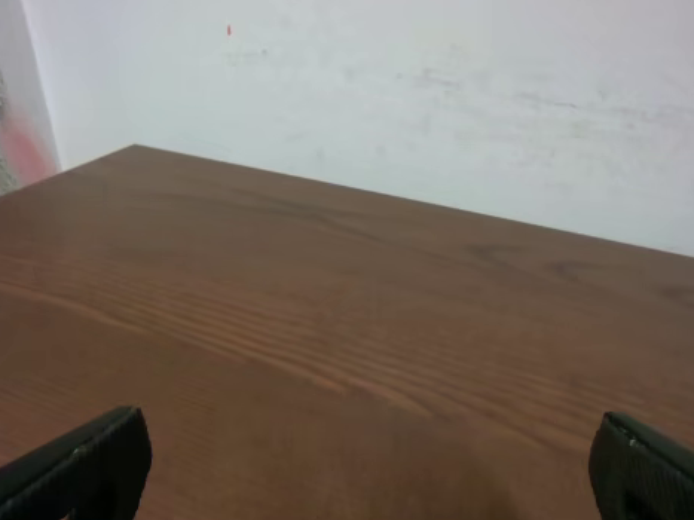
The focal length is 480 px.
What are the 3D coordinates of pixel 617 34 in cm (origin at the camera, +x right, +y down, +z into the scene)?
(29.1, -24.2, 50.4)

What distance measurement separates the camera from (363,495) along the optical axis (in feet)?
0.885

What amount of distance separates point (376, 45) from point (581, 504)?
0.532m

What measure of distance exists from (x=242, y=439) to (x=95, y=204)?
1.265ft

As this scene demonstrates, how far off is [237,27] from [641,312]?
1.958 feet

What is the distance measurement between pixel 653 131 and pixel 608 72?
8.5 centimetres

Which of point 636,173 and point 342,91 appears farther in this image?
point 342,91

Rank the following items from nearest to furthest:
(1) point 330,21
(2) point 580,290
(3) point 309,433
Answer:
(3) point 309,433 < (2) point 580,290 < (1) point 330,21

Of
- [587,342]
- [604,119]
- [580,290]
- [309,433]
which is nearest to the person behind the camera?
[309,433]

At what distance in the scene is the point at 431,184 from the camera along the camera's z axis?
0.649 meters

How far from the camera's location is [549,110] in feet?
1.835

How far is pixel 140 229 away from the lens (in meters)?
0.516

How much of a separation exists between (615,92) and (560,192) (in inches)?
5.00

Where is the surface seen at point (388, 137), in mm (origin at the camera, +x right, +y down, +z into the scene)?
(56, -163, 642)

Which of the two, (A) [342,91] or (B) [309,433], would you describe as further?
(A) [342,91]

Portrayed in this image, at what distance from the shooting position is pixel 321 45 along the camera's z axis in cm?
62.2

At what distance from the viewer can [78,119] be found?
81.6cm

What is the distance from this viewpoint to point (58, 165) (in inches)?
34.40

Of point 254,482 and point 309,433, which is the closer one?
point 254,482

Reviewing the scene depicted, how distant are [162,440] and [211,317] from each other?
0.121 m

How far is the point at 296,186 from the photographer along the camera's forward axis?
646mm

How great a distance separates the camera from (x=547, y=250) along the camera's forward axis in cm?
53.9

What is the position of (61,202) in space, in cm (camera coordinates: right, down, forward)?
(-32.3, -6.5, 55.9)
